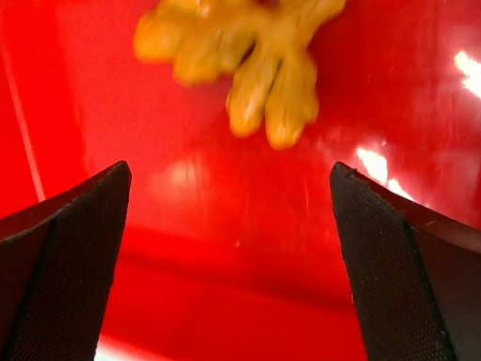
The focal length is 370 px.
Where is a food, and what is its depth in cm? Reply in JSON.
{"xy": [208, 21], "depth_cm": 21.8}
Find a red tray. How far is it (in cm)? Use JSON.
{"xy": [232, 282], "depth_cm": 28.9}
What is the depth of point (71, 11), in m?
0.288
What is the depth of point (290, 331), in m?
0.252
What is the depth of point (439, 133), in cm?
19.9
